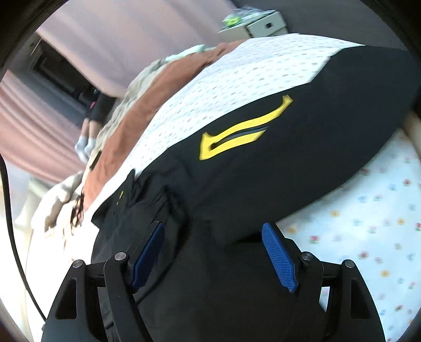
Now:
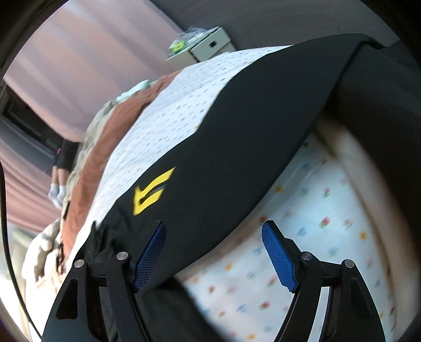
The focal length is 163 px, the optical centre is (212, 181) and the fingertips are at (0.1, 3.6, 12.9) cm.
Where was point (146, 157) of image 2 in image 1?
[215, 107]
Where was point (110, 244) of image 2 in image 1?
[161, 190]
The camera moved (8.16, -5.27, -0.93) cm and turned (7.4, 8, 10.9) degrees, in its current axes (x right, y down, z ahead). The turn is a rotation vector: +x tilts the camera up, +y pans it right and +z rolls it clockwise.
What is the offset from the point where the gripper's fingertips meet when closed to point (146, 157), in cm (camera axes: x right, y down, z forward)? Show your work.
Same point in image 1: (215, 107)
Lens distortion: too large to triangulate
Depth ~ 33.7 cm
Right of the camera ~ -14.6 cm
Down from the camera ~ -5.2 cm
Offset = (right, down, depth) - fingertips = (-14.6, -5.2, 33.7) - (0.1, 3.6, 12.9) = (-14.7, -8.8, 20.8) cm
Between the fingers? no
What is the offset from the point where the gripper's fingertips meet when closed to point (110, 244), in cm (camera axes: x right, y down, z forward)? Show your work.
Same point in image 1: (161, 190)
Lens distortion: too large to triangulate
Depth ~ 24.6 cm
Right of the camera ~ -19.2 cm
Down from the camera ~ 12.0 cm
Offset = (right, down, depth) - fingertips = (-19.2, 12.0, 24.6) - (0.1, 3.6, 12.9) = (-19.3, 8.4, 11.7) cm
Between the fingers? no
